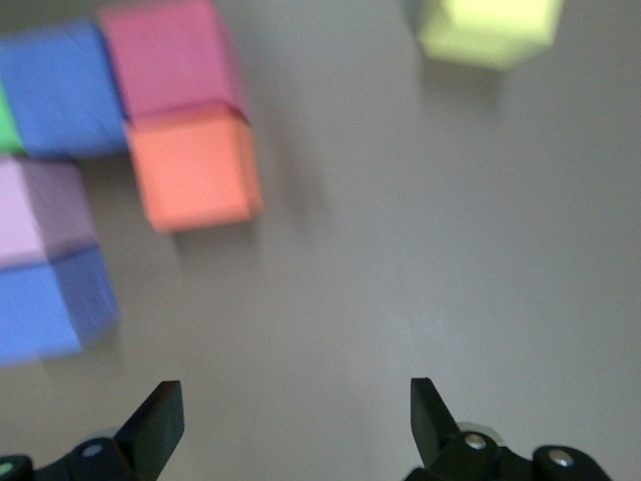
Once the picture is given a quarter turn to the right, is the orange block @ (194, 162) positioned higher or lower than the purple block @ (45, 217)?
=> Lower
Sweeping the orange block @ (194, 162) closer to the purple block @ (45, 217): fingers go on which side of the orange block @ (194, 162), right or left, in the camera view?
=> Right
